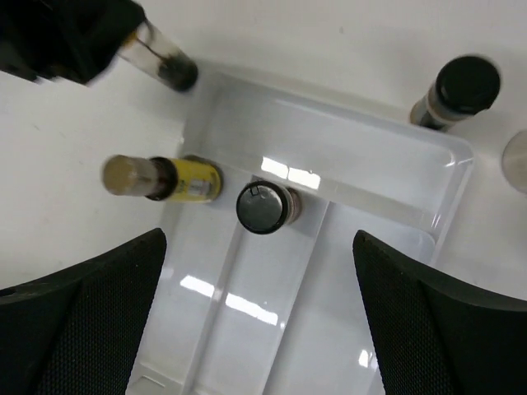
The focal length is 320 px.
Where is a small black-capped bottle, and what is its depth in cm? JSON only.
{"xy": [465, 86], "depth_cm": 21.9}
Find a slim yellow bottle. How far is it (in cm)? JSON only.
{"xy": [156, 178], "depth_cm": 24.3}
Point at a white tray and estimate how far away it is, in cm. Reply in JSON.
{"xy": [233, 328], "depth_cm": 35.9}
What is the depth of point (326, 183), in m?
0.339
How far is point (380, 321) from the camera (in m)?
0.110
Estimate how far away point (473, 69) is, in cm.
21.8
